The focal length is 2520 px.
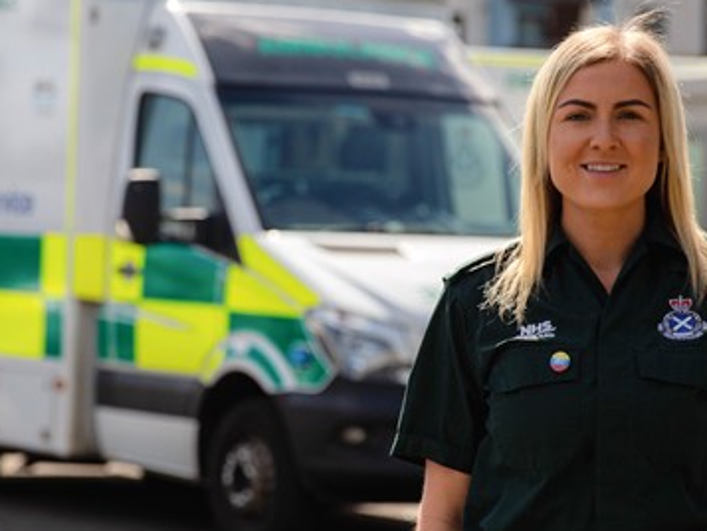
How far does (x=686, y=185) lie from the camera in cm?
363

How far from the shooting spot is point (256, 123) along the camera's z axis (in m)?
12.1

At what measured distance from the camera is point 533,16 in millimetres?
78863

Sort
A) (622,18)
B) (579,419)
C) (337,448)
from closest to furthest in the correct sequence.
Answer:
(579,419) → (622,18) → (337,448)

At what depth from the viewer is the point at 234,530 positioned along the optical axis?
467 inches

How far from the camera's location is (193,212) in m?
12.0

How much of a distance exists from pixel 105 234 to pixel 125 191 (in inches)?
22.7

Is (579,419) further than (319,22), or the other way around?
(319,22)

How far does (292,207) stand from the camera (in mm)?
11957

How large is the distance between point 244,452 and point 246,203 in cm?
117

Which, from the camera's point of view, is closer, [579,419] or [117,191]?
[579,419]

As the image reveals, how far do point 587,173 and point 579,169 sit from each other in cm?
1

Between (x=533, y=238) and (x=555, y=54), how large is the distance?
0.88 feet

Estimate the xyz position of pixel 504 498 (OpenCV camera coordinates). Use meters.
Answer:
(0.21, 0.33, 3.56)

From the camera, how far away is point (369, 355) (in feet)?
36.8

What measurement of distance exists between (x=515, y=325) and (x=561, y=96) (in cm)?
34

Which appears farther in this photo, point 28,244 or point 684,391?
point 28,244

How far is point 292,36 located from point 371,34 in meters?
0.49

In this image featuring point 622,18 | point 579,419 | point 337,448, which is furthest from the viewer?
point 337,448

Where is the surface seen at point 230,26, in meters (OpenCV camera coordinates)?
(-0.61, -1.18, 12.53)

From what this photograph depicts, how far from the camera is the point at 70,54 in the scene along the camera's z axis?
12743mm

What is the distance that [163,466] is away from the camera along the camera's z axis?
485 inches

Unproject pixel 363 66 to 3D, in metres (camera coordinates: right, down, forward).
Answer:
(0.05, -1.00, 12.69)
